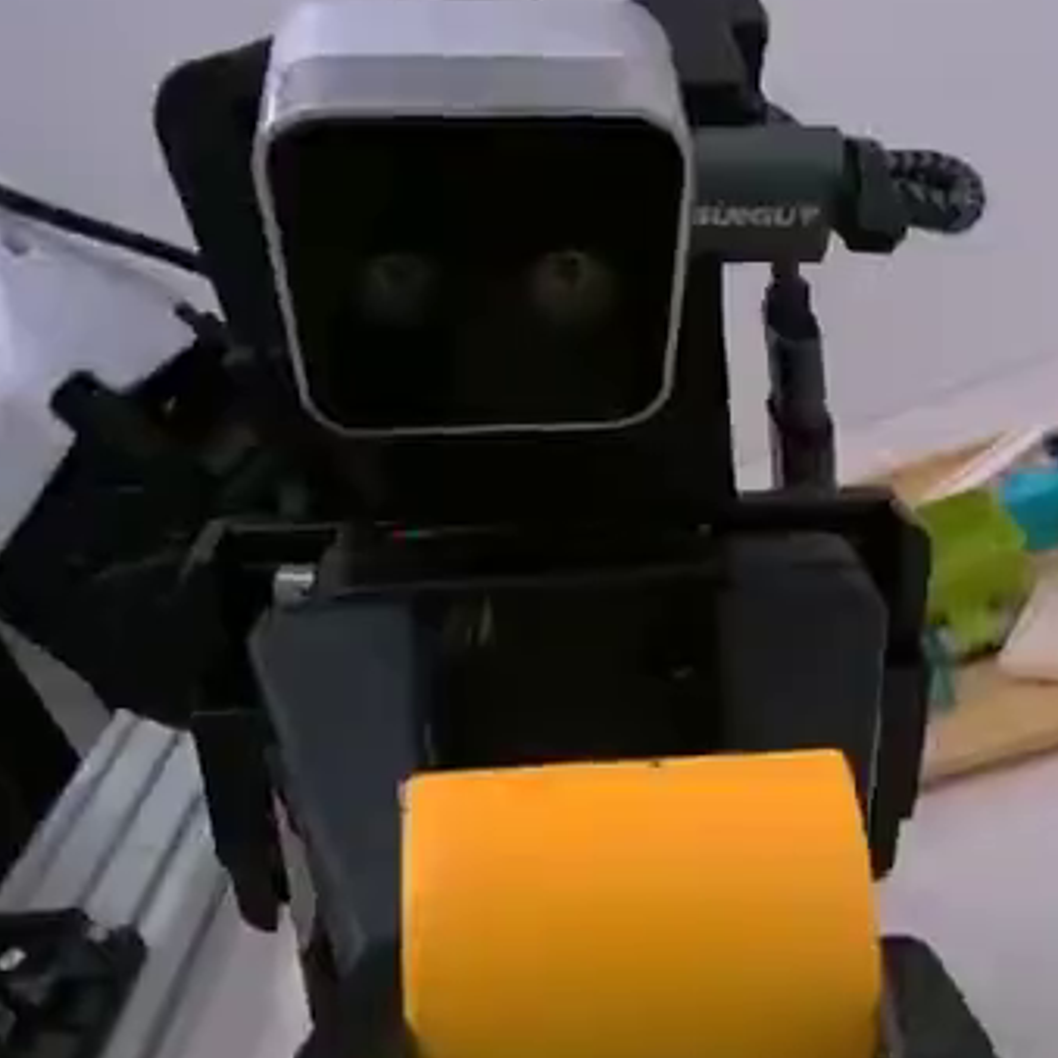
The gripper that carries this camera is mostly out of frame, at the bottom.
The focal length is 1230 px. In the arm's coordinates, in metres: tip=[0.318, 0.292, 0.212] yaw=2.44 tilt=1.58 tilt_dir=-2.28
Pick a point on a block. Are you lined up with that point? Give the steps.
Block: at (644, 959)
Spot straight below the gripper: (655, 1012)
Offset right in the picture: about 0.004 m
Offset up in the picture: about -0.009 m, after correcting for the viewing angle (in raw pixels, the point is above the landing spot)
Picture right, in the arm's axes = (cos(yaw), sin(yaw)) = (cos(2.44), sin(2.44)) = (-0.764, 0.645)
Picture up, in the arm's axes = (-sin(yaw), cos(yaw)) = (-0.645, -0.764)
Move = offset right * picture right + offset up * picture up = 0.004 * (-0.764, 0.645) + (-0.009) * (-0.645, -0.764) = (0.003, 0.009) m
Goal = tip + move = (0.318, 0.292) + (0.003, 0.009) = (0.321, 0.301) m
Length of the move = sqrt(0.003^2 + 0.009^2) = 0.009 m
Lined up (within 0.02 m)? 0.009 < 0.02, so yes
